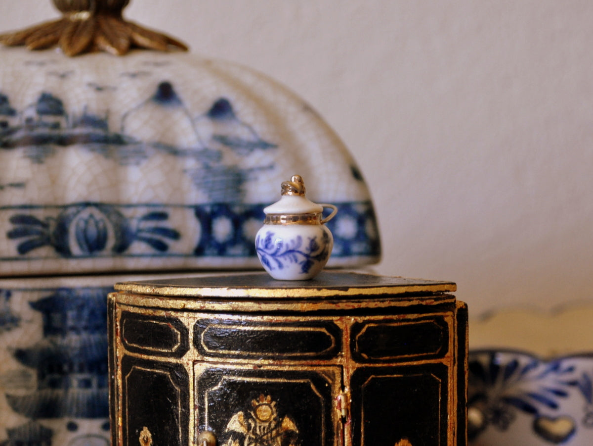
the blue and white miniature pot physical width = 1.6 centimetres
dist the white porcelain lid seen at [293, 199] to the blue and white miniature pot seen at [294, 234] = 0.8 centimetres
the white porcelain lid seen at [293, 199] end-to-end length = 1.3 centimetres
